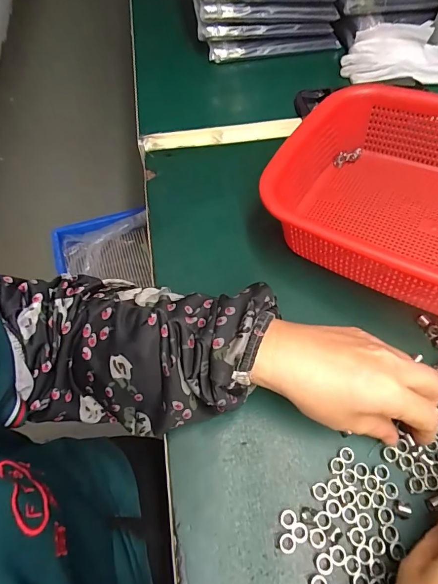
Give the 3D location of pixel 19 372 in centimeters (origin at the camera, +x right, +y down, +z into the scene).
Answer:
(-13.0, 5.2, 26.6)

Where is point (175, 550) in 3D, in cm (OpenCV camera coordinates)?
(-2.7, 16.6, 25.7)

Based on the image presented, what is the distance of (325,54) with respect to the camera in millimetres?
541

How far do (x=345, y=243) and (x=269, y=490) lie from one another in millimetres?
181

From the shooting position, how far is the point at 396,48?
1.707 feet

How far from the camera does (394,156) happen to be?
403 millimetres

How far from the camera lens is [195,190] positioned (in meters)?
0.404

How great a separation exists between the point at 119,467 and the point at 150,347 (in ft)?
0.735

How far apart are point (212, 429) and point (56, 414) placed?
117 millimetres

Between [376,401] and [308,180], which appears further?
[308,180]

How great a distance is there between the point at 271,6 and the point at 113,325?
47.9cm

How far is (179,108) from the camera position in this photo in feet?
1.962

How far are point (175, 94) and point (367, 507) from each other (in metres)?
0.591

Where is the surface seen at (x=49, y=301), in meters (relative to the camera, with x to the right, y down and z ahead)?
(-0.121, 0.006, 0.287)

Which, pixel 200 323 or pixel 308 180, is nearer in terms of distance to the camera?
pixel 200 323

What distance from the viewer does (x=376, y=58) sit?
0.529 m

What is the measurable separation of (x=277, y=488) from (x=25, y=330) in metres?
0.204

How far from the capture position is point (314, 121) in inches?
14.05

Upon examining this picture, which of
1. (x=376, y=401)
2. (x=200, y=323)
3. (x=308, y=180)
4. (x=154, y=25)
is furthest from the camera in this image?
(x=154, y=25)

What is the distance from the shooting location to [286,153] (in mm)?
337

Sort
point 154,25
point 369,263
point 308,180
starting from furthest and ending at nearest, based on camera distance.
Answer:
point 154,25 → point 308,180 → point 369,263

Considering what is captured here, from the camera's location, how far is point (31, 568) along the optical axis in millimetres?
213
